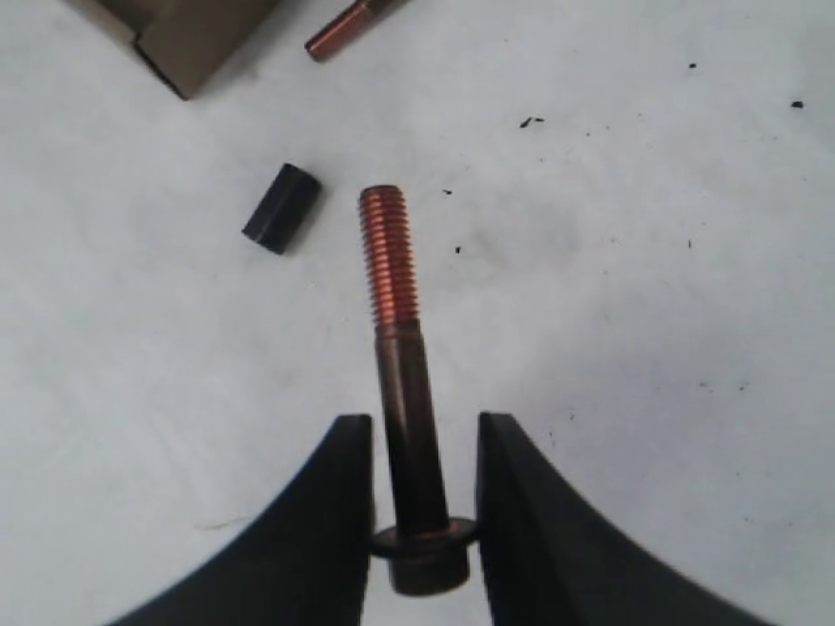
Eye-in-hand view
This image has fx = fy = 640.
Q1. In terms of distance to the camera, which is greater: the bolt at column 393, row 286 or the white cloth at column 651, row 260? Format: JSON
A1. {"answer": "white cloth"}

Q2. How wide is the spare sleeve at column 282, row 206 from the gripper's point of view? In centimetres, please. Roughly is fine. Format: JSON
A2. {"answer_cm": 2}

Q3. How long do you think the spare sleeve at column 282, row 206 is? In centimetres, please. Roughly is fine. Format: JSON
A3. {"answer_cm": 3}

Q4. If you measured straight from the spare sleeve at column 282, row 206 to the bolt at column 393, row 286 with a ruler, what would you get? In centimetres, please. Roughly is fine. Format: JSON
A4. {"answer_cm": 14}

